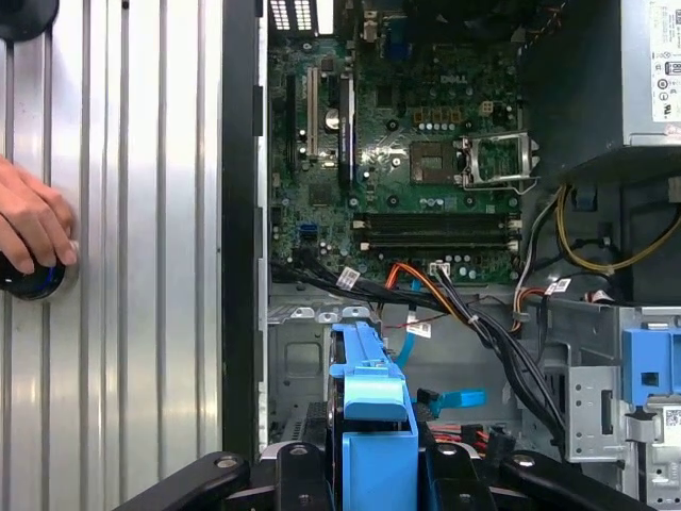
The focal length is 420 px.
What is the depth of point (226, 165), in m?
0.256
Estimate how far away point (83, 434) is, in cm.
42.7
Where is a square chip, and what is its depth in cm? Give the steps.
Location: (431, 159)
Edges: (411, 162), (454, 162)
Span in the image = 454 - 411 = 43 px
Physical span ≈ 4.3 cm
Depth = focal length * physical span / span in the image = 420 * 4.3 / 43 = 42.0 cm
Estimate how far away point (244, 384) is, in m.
0.254
